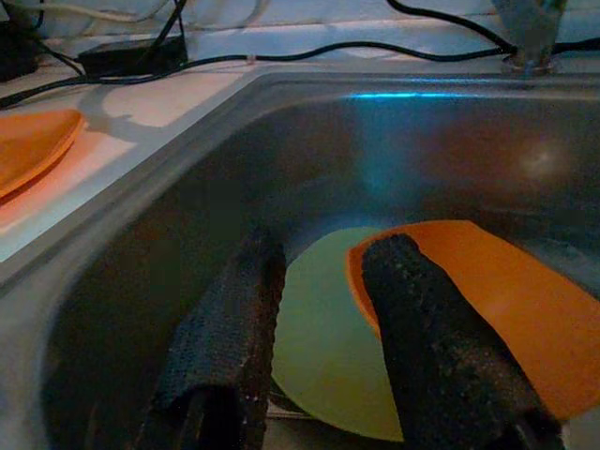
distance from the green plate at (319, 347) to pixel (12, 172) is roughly twenty-seven centimetres
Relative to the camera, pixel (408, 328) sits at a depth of seven centimetres.
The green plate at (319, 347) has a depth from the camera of thirty-one centimetres.
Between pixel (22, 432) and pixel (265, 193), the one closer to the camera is pixel (22, 432).
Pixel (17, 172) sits twenty-seven centimetres from the camera.
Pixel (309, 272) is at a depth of thirty-eight centimetres.
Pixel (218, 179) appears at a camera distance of thirty centimetres.
